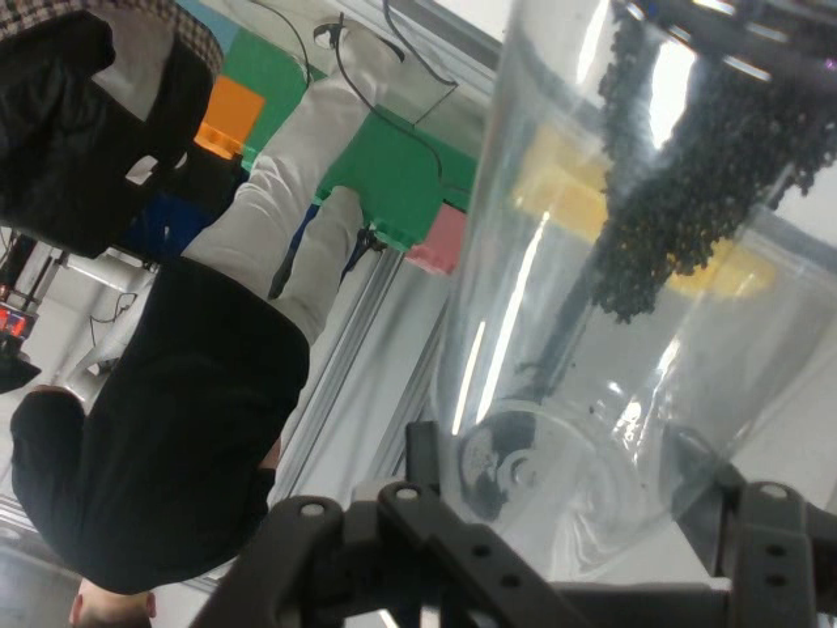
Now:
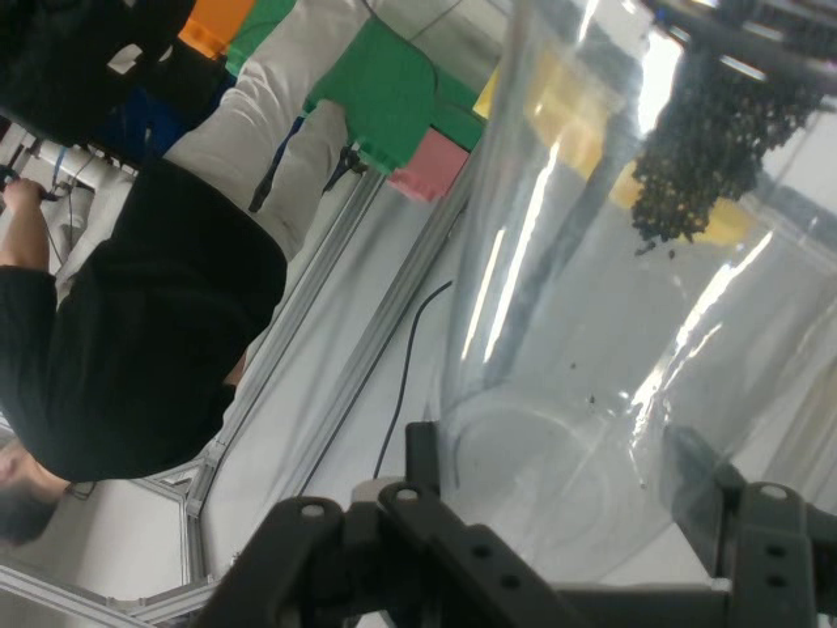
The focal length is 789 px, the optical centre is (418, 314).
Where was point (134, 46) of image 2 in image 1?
[149, 157]
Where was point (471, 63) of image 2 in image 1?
[476, 138]
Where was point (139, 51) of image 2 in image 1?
[154, 161]
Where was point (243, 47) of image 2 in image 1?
[256, 145]
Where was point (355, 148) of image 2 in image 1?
[372, 228]
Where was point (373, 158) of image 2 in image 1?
[390, 238]
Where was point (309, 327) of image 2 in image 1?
[341, 408]
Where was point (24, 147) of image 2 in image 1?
[52, 258]
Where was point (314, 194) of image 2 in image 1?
[333, 275]
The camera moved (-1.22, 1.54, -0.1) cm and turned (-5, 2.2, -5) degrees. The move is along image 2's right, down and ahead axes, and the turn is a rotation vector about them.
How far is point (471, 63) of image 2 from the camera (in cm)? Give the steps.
In image 1: (476, 138)
Lens distortion: small
Corrected for the turn = (476, 138) rotated by (5, -2.2, 5) degrees = (465, 69)
Shift in x = 465 - 471 = -6 px, too small to triangulate
Estimated depth ≈ 226.0 cm
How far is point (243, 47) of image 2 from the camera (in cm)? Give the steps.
In image 1: (256, 145)
Lens distortion: small
Corrected for the turn = (256, 145) rotated by (5, -2.2, 5) degrees = (239, 54)
Shift in y = 54 - 47 = 7 px, too small to triangulate
Estimated depth ≈ 215.5 cm
